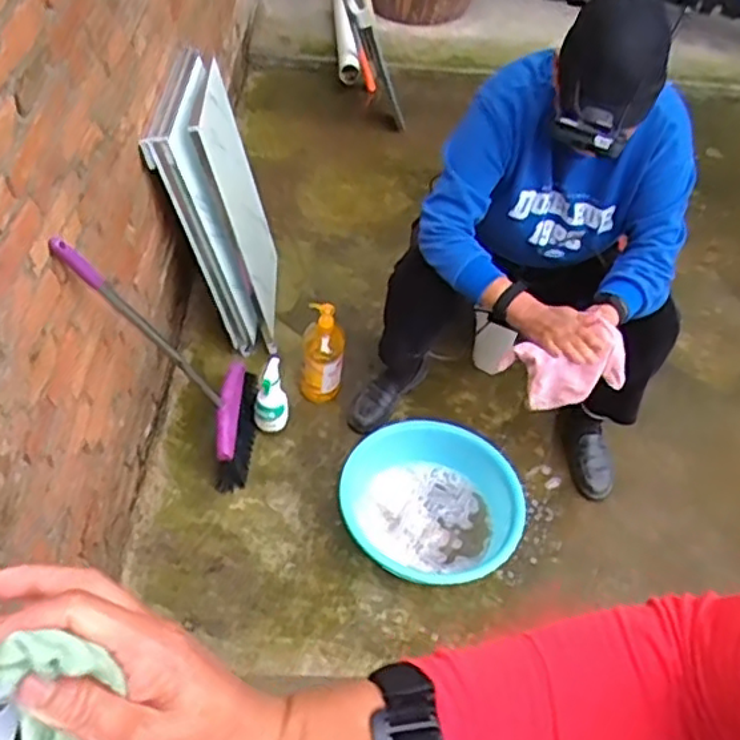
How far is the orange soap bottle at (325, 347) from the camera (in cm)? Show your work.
Opposite edges: (327, 302), (318, 403)
True size ≈ 23.3 cm
Size in the image = √((327 − 318)² + (403 − 302)²) = 101 px
Focal length ≈ 760 px
Distance from the camera = focal length × true size ÷ size in the image = 760 × 23.3 ÷ 101 = 175.3 cm
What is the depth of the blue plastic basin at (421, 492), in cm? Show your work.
Opposite edges: (337, 502), (526, 502)
True size ≈ 40.2 cm
Size in the image = 526 − 337 = 189 px
Distance from the camera = focal length × true size ÷ size in the image = 760 × 40.2 ÷ 189 = 161.7 cm
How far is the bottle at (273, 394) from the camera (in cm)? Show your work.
Opposite edges: (271, 356), (271, 434)
True size ≈ 17.3 cm
Size in the image = 434 − 356 = 78 px
Distance from the camera = focal length × true size ÷ size in the image = 760 × 17.3 ÷ 78 = 168.6 cm
